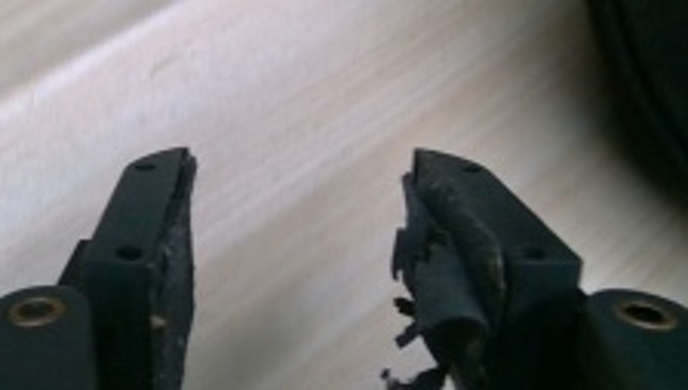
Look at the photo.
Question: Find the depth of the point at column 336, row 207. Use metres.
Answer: 0.150 metres

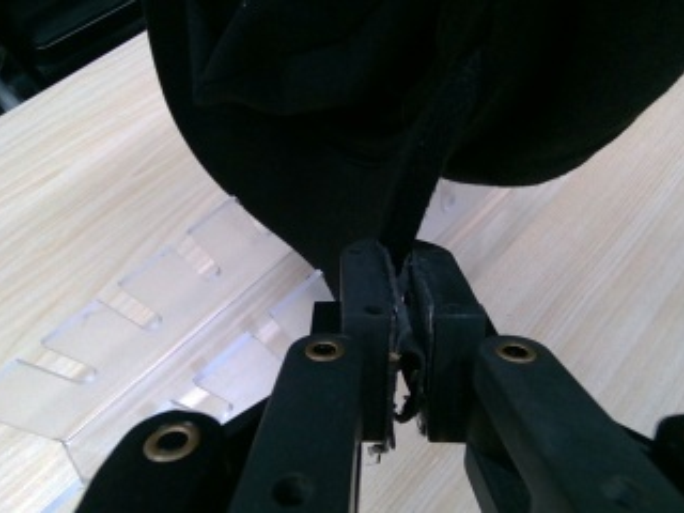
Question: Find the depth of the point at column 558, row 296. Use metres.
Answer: 0.248 metres

